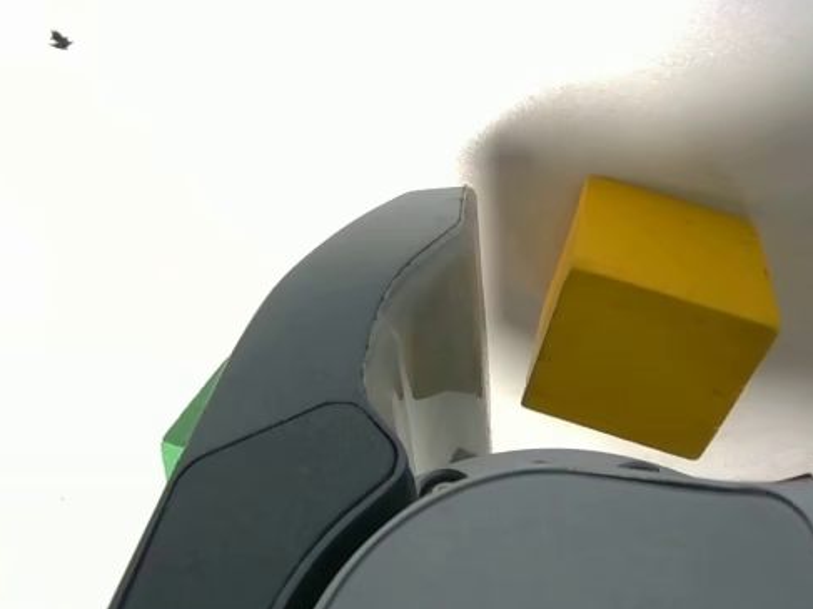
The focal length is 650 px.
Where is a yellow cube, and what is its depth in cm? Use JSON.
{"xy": [660, 321], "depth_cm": 12.3}
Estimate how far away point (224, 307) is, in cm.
20.9
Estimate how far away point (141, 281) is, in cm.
21.1
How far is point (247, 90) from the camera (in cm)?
16.4
